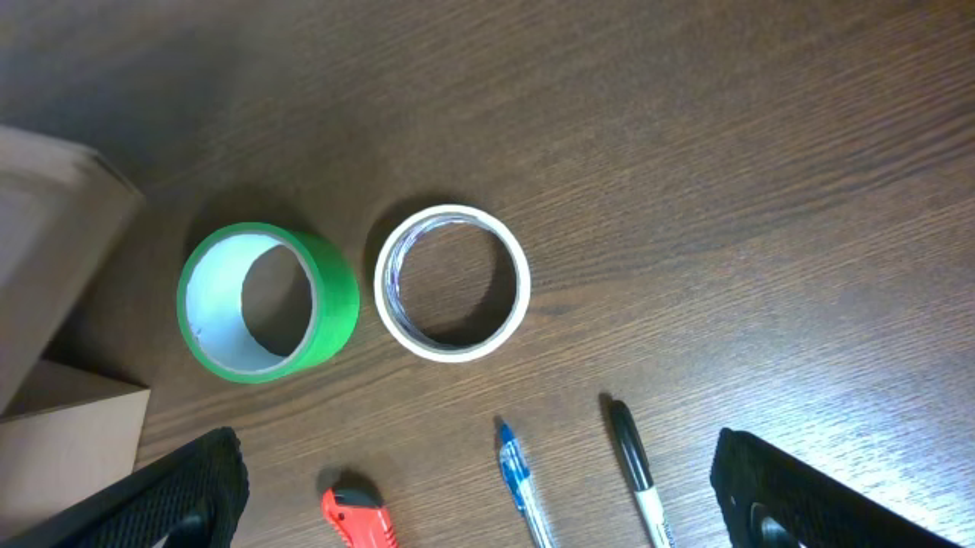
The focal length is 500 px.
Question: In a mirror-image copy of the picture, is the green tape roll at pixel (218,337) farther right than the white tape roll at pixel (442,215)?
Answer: yes

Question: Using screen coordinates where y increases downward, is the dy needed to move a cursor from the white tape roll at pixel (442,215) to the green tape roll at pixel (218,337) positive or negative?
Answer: positive

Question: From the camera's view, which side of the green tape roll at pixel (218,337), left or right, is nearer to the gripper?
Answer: right

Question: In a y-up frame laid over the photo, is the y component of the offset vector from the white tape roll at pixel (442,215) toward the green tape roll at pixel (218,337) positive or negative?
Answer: negative

